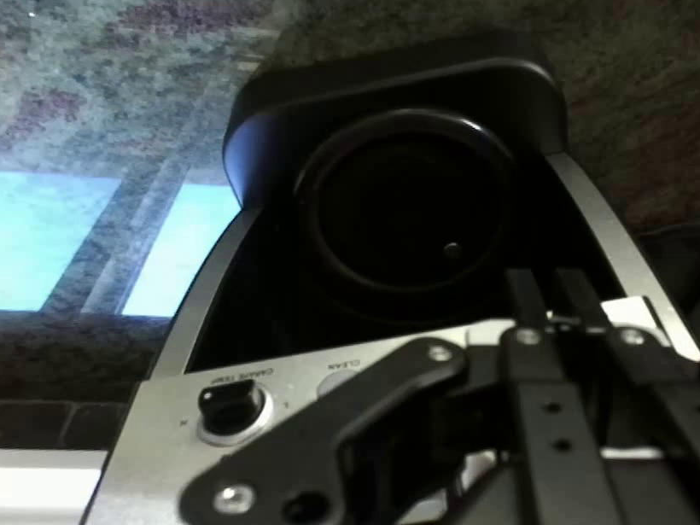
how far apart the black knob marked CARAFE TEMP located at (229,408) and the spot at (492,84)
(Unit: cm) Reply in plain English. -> Roughly 22.0 centimeters.
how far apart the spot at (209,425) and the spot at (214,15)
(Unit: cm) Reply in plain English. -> Roughly 24.7 centimeters.
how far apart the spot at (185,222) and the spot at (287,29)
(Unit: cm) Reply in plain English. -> Roughly 15.4 centimeters.
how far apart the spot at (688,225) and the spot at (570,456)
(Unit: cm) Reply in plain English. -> Roughly 40.0 centimeters.
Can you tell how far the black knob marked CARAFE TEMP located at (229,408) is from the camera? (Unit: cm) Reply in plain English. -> It's roughly 19.1 centimeters from the lens.
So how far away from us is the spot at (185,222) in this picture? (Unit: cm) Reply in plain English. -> Somewhere near 44.0 centimeters.
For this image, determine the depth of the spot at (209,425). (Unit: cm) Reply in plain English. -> I'd say 19.1 centimeters.
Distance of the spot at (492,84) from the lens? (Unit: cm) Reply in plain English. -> About 32.3 centimeters from the camera.
